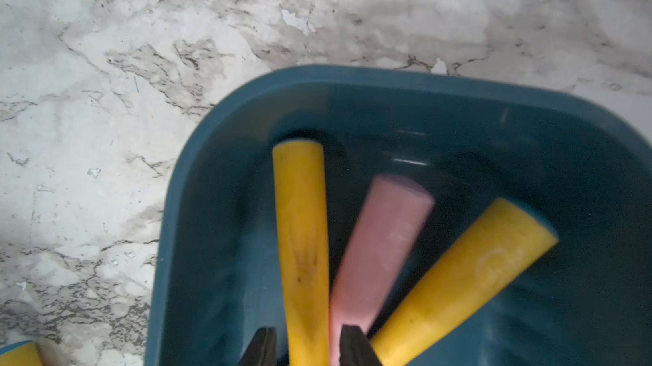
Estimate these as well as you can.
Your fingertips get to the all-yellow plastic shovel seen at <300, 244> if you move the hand 0.0in left, 0.6in up and 1.4in forward.
